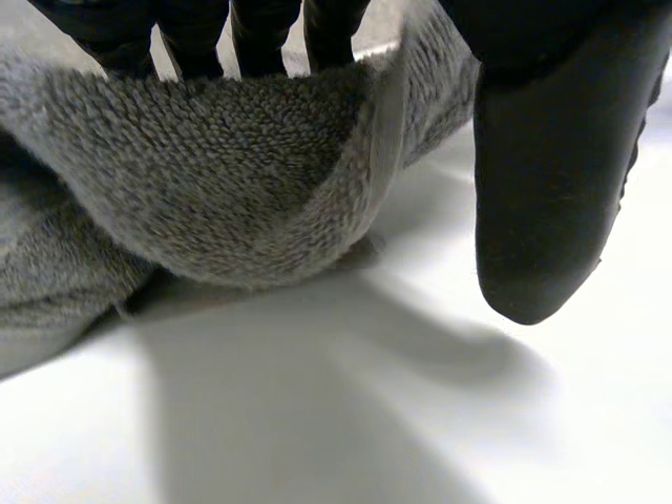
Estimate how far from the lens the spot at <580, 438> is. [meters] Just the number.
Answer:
0.185
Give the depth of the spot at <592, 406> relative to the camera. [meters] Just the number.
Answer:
0.196
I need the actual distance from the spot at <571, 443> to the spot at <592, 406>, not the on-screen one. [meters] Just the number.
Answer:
0.024
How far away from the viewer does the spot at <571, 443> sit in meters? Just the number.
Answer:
0.184
